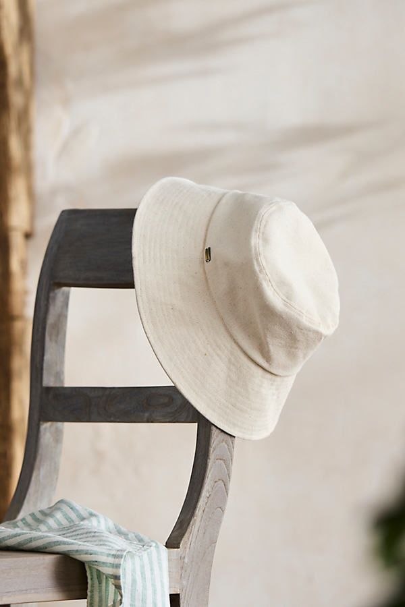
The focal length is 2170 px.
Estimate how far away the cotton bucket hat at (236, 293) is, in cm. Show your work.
Edge pixels: (239, 191), (239, 438)
Actual span ≈ 28.6 cm
Apparent span = 438 - 191 = 247 px
Depth = focal length · actual span / apparent span = 2170 · 28.6 / 247 = 251.3 cm
